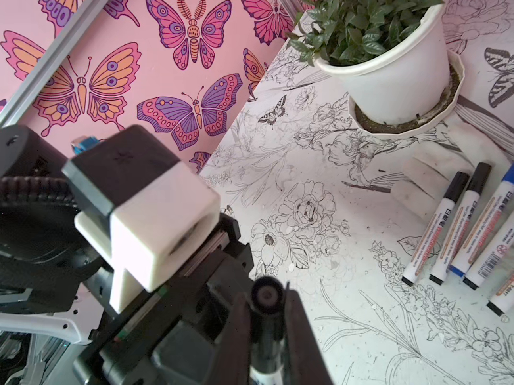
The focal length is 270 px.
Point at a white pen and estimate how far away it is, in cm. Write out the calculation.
Pixel: (466, 208)
Opposite edges: (435, 282), (485, 163)
Apparent span = √((485 − 435)² + (282 − 163)²) = 129 px
Physical span ≈ 13.6 cm
Depth = focal length × physical span / apparent span = 270 × 13.6 / 129 = 28.5 cm
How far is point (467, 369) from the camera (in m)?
0.25
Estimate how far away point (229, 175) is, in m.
0.63
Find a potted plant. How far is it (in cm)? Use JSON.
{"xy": [373, 40], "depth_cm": 31.1}
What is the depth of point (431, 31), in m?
0.30
